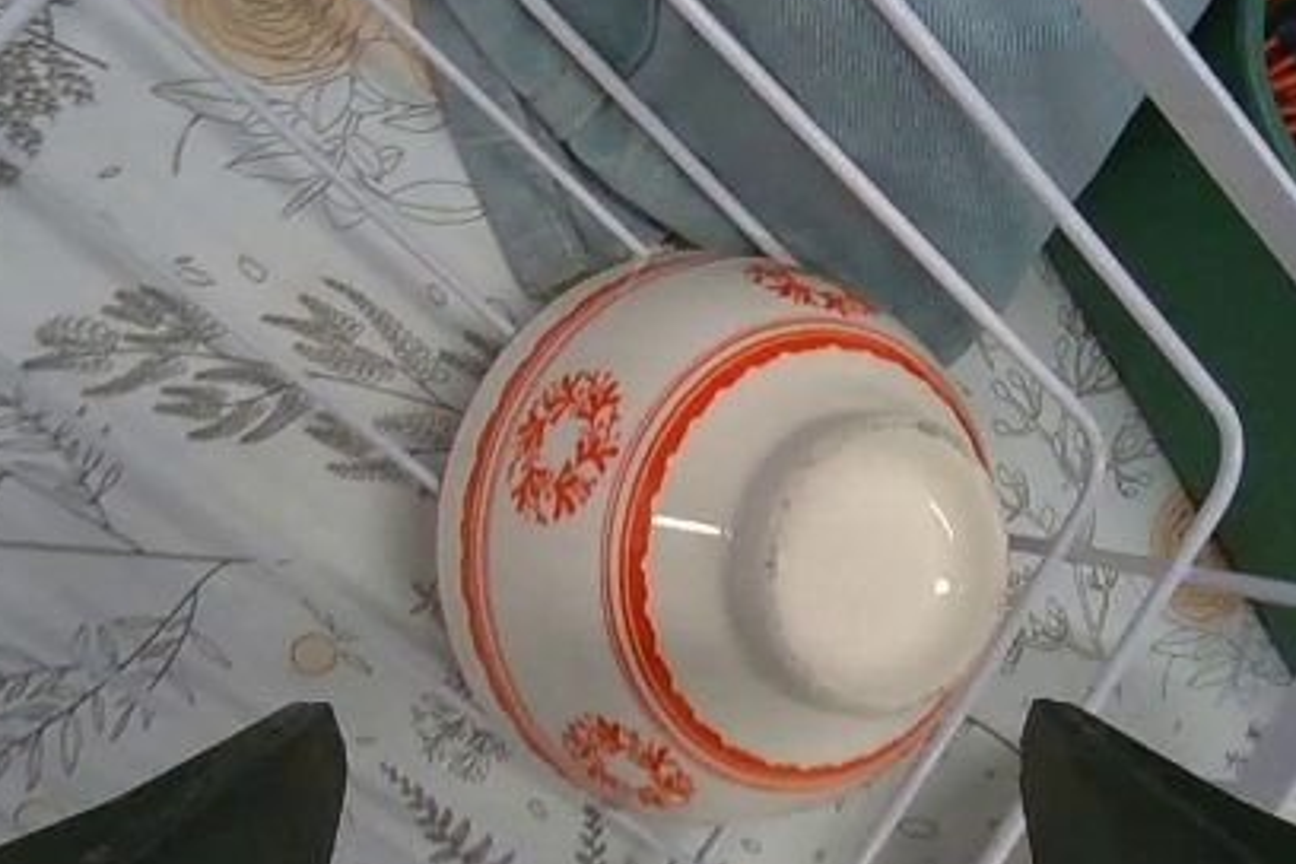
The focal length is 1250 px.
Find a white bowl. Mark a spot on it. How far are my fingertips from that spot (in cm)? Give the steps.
Where the fingertips would meet: at (678, 733), depth ≈ 14.9 cm
White bowl: at (722, 551), depth ≈ 19.6 cm
Ahead = object depth - fingertip depth = 19.6 - 14.9 = 4.7 cm
Right of the fingertips ≈ 0.6 cm
Down from the fingertips ≈ -2.3 cm
Total distance = √(ahead² + right² + down²) = √(4.7² + 0.6² + (-2.3)²) = 5.3 cm
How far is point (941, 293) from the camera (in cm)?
25.3
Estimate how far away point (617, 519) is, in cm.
19.8
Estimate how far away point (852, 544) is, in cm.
19.4
